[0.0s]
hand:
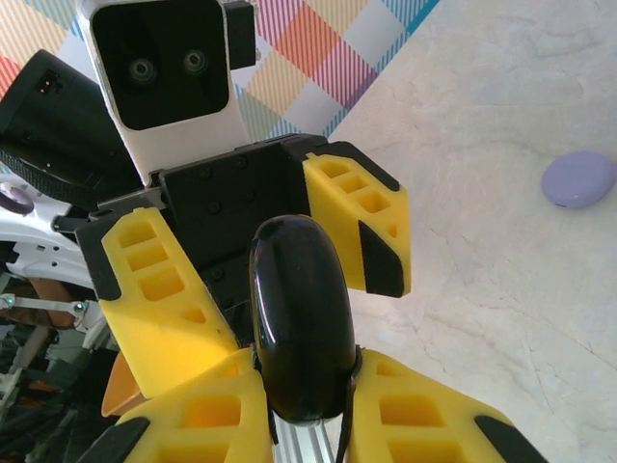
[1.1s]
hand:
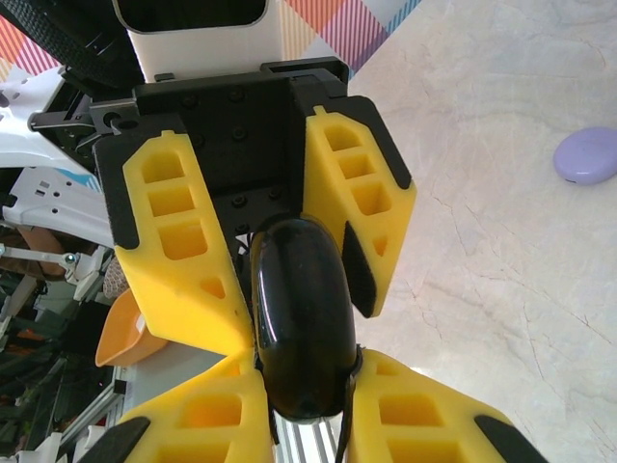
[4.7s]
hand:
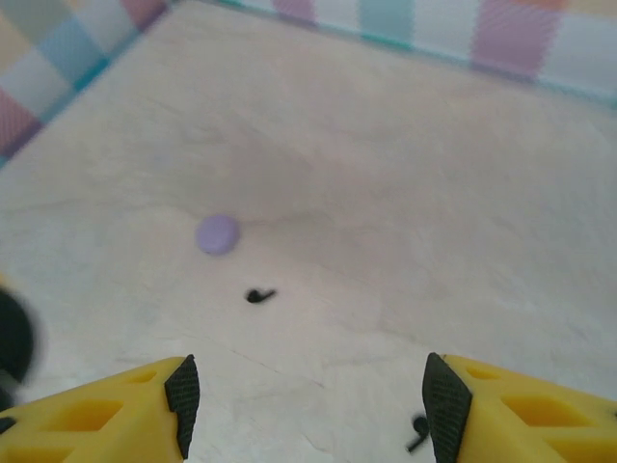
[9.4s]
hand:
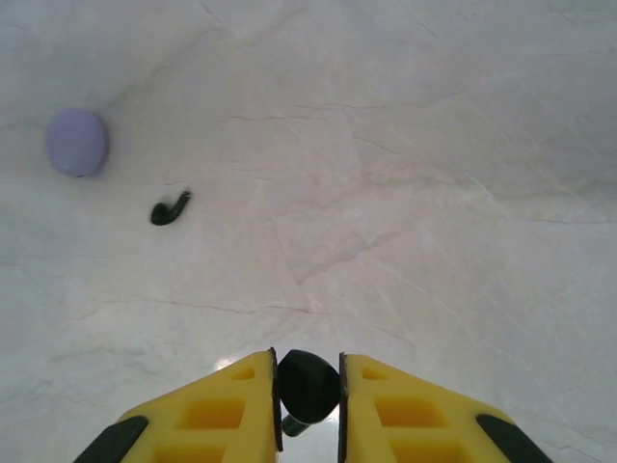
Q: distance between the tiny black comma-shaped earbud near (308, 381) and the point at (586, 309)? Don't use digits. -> Fifteen centimetres.
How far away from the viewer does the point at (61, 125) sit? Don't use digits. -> Twenty-seven centimetres.
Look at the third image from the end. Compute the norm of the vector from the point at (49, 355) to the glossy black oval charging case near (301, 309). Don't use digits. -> Four hundred eight centimetres.
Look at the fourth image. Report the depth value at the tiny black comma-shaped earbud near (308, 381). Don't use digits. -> Nine centimetres.
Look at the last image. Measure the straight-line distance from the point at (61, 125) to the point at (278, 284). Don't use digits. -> Twenty centimetres.
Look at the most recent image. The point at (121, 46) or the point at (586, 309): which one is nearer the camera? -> The point at (586, 309).
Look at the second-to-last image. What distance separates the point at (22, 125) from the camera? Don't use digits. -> Sixty-seven centimetres.
